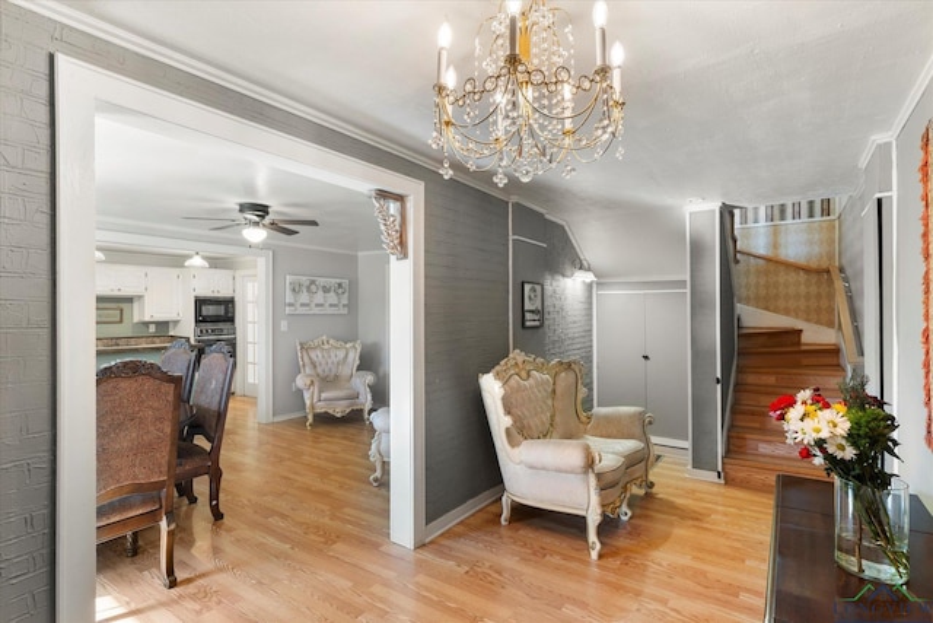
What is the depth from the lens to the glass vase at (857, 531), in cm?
121.4
